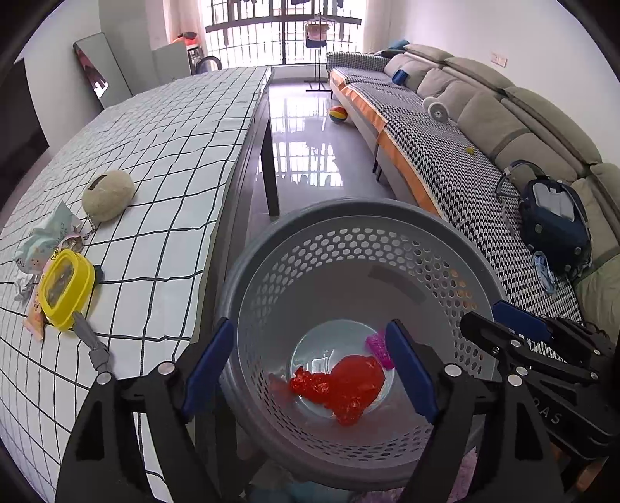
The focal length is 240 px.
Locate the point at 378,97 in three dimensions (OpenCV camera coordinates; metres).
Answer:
(0.433, -1.022, 1.205)

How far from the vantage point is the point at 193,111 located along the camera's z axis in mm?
355

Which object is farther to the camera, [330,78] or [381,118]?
[330,78]

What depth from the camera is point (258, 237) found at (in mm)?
204

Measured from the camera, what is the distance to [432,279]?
0.264 metres

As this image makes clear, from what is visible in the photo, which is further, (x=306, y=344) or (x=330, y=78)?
(x=330, y=78)

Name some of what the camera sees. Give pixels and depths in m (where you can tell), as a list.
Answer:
- dark bag (554,221)
- yellow lidded box (64,288)
- grey scrap (93,343)
- checked tablecloth (163,163): 0.243 m
- beige round pouch (109,194)
- grey perforated basket (349,217): 0.246 m

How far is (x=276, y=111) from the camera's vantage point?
6.902 feet

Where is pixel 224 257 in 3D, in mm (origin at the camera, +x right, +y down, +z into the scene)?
(-71, -2, 187)

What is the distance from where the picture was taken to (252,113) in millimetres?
325

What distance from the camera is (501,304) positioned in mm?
144

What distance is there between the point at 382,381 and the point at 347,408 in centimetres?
6.7

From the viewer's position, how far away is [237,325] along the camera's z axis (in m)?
0.174

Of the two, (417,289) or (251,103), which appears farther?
(251,103)

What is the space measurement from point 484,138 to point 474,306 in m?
1.230

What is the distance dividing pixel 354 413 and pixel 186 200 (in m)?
0.341

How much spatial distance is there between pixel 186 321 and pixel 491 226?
2.621 ft

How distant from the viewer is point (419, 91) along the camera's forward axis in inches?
56.63
